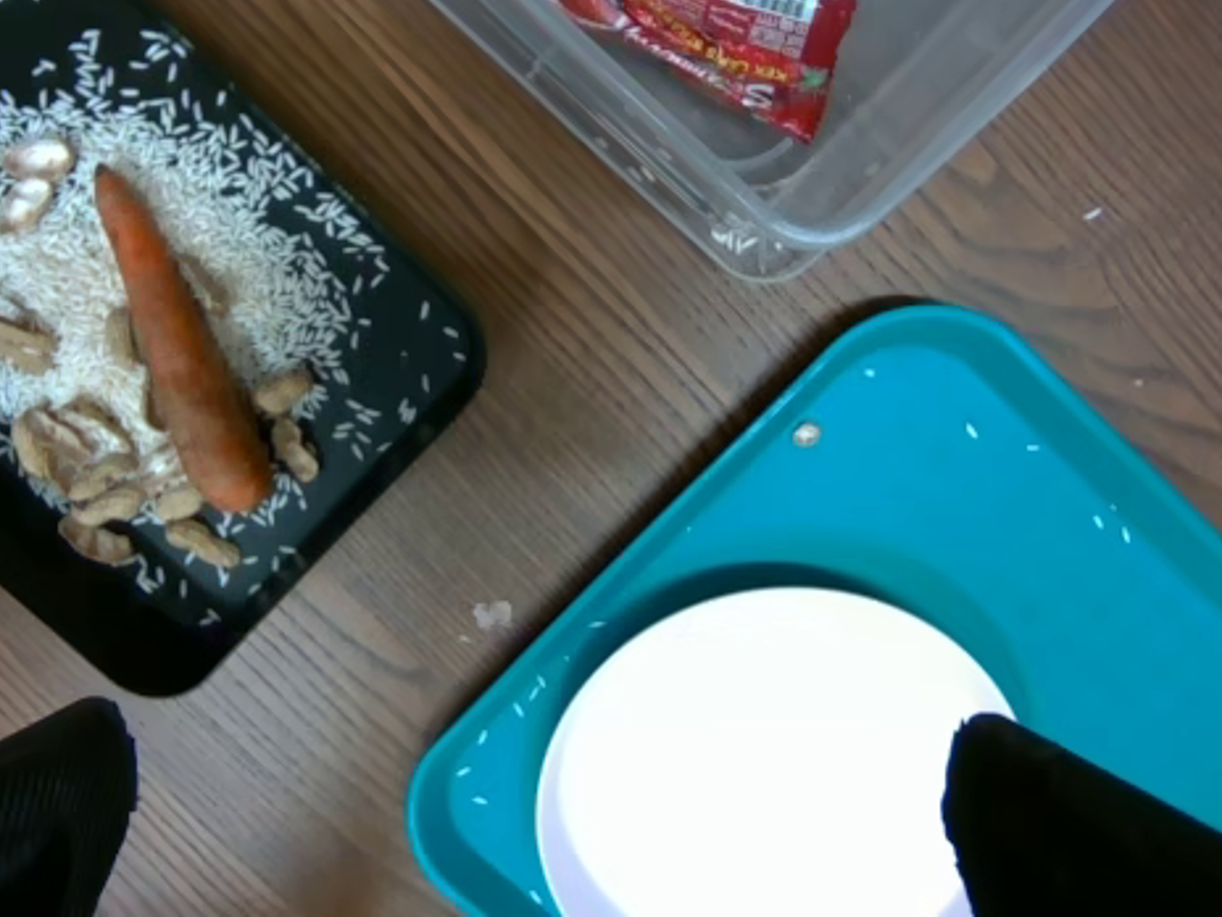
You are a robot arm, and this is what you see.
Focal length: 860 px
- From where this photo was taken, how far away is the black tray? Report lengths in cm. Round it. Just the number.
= 33
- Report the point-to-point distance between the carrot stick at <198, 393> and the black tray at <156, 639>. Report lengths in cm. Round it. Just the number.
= 11
